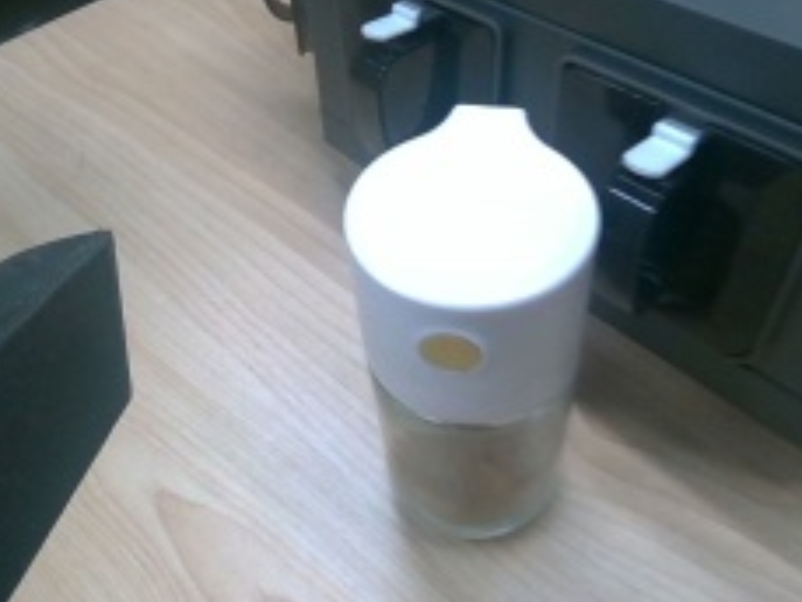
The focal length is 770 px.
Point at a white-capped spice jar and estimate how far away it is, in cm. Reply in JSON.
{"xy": [474, 313], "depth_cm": 17.5}
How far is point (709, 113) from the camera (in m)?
0.22
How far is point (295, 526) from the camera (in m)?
0.28
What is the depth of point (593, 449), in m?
0.29
